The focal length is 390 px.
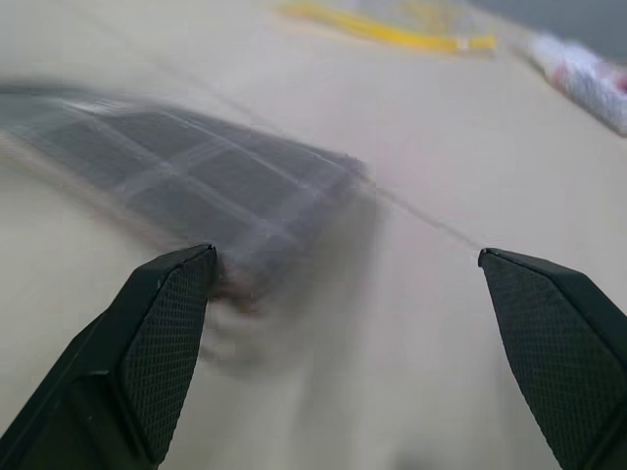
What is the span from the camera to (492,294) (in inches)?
3.85

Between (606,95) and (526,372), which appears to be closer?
(526,372)

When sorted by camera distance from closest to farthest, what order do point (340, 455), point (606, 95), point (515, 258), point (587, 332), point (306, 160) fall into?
point (587, 332) → point (515, 258) → point (340, 455) → point (306, 160) → point (606, 95)

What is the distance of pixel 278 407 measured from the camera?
5.39 inches

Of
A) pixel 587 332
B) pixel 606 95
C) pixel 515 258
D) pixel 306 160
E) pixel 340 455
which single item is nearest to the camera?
pixel 587 332

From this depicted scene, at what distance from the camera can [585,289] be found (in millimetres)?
70

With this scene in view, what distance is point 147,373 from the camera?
6.3cm

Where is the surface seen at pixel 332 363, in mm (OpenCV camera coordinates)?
(9, 51, 155)

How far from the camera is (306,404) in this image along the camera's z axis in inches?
5.57

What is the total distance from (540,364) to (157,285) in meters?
0.074

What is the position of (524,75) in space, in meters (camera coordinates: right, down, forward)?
(0.230, -0.172, 0.412)

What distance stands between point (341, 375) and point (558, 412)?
93mm

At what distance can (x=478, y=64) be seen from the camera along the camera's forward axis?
1.349 feet

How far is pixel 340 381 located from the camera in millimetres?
151

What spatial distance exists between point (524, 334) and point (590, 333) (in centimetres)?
2.0

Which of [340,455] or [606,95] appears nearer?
[340,455]

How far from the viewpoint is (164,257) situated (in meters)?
0.090

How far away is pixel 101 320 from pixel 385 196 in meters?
0.207

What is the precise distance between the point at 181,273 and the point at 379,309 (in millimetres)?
117

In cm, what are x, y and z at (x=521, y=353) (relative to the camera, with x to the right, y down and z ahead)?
(4.5, 2.5, 8.2)

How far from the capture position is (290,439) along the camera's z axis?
13.2 centimetres
